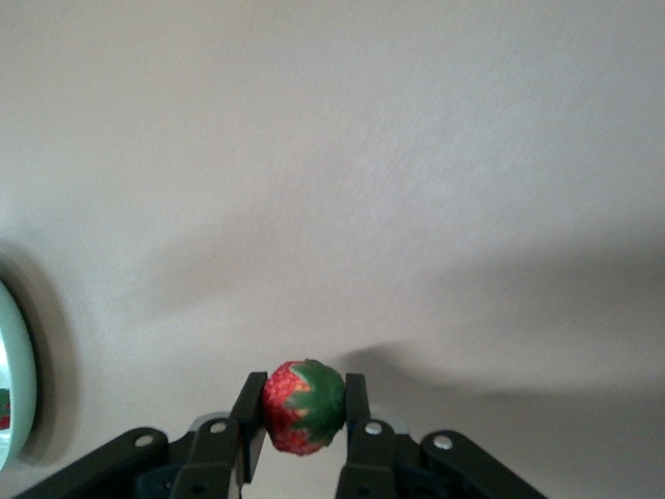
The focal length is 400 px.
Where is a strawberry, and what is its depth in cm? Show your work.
Position in the image: (303, 392)
Edge pixels: (303, 361), (303, 454)
Size in pixels = 454 − 361 = 93 px
Actual size ≈ 3.0 cm
Depth = focal length × actual size / size in pixels = 400 × 3.0 / 93 = 12.9 cm
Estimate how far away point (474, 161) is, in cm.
15.2
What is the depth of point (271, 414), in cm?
13.1
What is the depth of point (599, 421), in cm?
14.1
